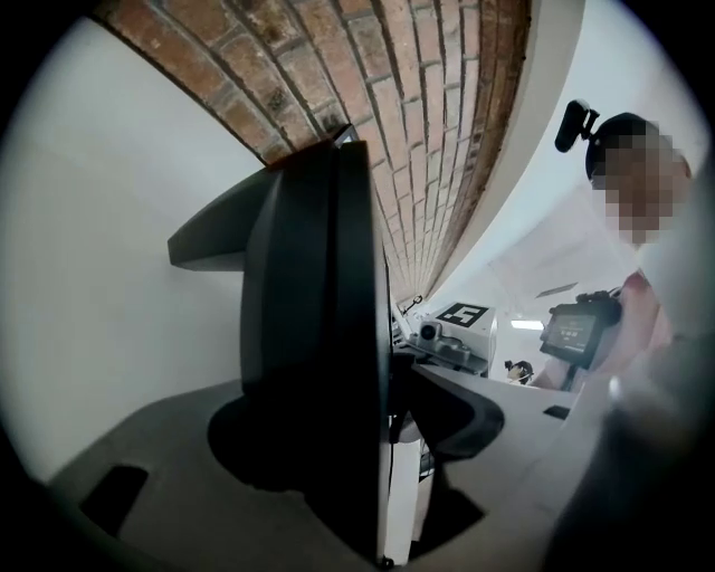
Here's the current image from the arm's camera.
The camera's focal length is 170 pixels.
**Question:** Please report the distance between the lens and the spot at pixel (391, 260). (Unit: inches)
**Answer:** About 40.1 inches from the camera.

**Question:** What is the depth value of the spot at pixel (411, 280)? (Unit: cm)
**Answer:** Around 176.6 centimeters.

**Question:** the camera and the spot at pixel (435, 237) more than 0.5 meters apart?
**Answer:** yes

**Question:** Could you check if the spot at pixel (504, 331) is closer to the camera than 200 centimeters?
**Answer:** no

